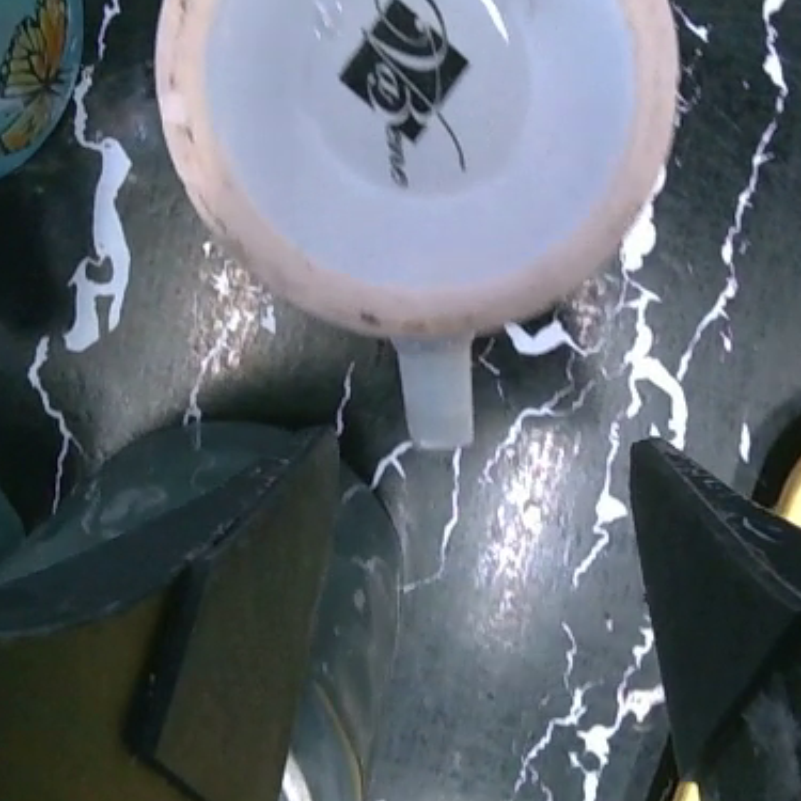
Prompt: how far r the fingers from the mug at (417, 37)
Response: about 7.3 cm

